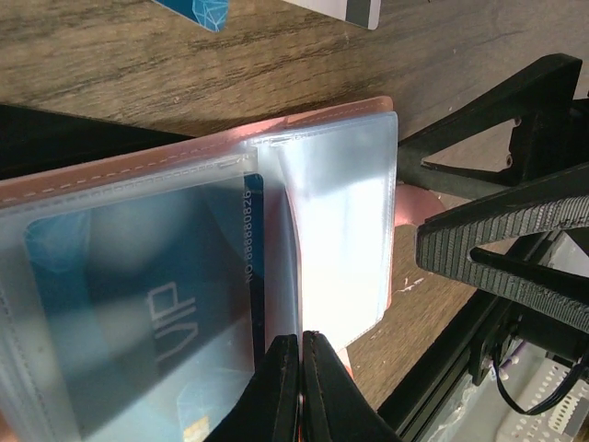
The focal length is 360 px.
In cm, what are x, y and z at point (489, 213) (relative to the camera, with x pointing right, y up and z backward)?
(5.2, 0.3, -9.8)

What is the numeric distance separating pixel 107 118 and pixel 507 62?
237 millimetres

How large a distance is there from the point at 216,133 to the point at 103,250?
0.04 meters

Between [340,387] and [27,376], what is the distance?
64mm

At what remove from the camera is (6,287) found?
6.7 centimetres

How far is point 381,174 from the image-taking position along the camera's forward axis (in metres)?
0.14

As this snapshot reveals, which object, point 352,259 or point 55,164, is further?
point 352,259

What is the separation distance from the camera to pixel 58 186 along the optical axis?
0.07 meters

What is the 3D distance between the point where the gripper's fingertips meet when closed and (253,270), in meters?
0.03

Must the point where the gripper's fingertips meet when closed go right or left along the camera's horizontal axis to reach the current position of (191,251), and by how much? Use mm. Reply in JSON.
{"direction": "left", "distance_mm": 28}

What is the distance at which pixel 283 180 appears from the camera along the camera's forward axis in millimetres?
111

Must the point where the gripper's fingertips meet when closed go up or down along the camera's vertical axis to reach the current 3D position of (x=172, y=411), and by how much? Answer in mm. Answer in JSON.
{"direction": "down", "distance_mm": 20}

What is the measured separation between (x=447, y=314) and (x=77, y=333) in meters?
0.26

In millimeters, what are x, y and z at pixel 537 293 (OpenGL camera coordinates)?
(71, -20, -106)

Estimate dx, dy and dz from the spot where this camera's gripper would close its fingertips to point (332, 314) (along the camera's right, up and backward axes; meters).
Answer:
(0.013, -0.002, -0.052)

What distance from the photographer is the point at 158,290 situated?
0.09 metres

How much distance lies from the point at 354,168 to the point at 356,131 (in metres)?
0.01

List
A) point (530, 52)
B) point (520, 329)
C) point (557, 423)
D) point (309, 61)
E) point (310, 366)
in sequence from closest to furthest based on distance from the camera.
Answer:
point (310, 366) → point (309, 61) → point (530, 52) → point (520, 329) → point (557, 423)

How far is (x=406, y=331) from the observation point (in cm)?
22.9

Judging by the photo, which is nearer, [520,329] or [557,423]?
[520,329]

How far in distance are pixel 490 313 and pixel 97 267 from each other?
1.190 ft

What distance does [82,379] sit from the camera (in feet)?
0.27

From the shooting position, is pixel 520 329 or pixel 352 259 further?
pixel 520 329

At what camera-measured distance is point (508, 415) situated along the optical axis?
575mm

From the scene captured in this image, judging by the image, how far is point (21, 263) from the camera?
6.7 centimetres

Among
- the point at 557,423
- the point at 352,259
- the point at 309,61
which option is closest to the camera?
the point at 309,61

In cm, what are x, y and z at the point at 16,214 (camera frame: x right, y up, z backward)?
(-5.2, 0.2, -6.6)
